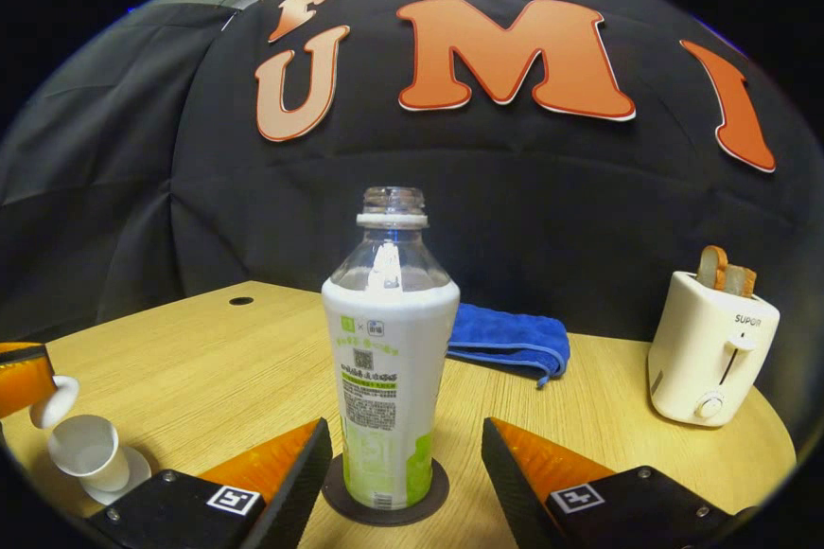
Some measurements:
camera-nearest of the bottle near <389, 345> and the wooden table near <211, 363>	bottle
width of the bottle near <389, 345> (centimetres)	4.5
